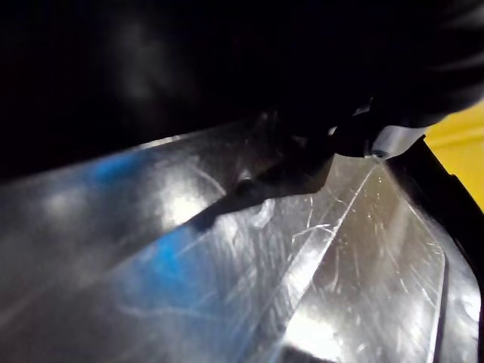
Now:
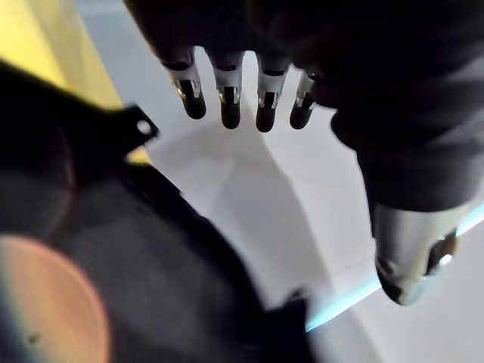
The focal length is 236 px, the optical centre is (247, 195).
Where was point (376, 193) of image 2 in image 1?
on the gripper
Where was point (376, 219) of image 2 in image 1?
on the gripper
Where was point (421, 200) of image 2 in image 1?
on the gripper
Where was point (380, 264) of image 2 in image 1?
on the gripper
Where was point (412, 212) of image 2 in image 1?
on the gripper
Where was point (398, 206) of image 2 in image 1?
on the gripper
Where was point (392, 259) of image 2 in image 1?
on the gripper
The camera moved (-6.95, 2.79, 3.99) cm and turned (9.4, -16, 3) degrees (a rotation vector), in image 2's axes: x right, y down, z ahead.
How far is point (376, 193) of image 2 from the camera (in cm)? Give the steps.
Match in image 1: it moves with the camera, so can't triangulate
Estimated depth ~ 6.9 cm
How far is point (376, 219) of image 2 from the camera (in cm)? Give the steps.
Match in image 1: it moves with the camera, so can't triangulate
Estimated depth ~ 7.7 cm
